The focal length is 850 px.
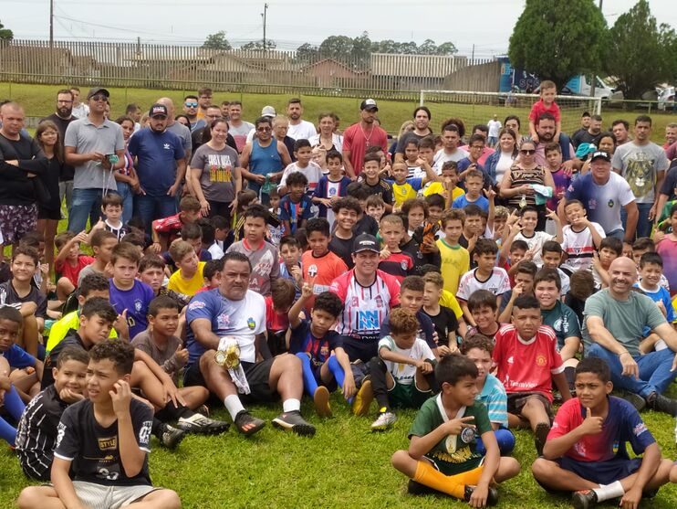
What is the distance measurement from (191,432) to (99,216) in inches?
197

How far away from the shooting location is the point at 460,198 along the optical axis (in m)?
10.9

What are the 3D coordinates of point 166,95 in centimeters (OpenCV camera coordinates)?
(-703, -649, 3466)

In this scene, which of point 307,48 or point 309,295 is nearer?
point 309,295

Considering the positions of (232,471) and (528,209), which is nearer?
(232,471)

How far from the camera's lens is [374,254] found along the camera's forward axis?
26.1 feet

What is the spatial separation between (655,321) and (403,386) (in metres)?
2.49

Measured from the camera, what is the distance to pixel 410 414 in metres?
7.42

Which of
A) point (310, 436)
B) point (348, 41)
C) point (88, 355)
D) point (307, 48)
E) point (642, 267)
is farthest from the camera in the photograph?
point (348, 41)

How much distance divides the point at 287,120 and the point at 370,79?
2272cm

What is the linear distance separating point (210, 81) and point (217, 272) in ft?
95.9

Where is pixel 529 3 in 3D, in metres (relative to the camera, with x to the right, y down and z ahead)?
(10.60, -13.91, 47.03)

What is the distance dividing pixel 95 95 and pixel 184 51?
27.7 meters

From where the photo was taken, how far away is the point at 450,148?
12523mm

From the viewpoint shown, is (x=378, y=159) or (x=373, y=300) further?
(x=378, y=159)

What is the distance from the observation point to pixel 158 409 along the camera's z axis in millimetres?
6801

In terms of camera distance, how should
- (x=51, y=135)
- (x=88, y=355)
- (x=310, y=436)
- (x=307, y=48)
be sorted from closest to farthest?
(x=88, y=355) < (x=310, y=436) < (x=51, y=135) < (x=307, y=48)

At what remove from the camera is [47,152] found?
34.4 ft

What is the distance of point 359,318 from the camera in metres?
7.98

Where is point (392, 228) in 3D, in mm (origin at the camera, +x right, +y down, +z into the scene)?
(570, -268, 8914)

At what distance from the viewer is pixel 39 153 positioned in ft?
33.4

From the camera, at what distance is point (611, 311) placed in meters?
8.00

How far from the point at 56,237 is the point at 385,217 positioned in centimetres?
376
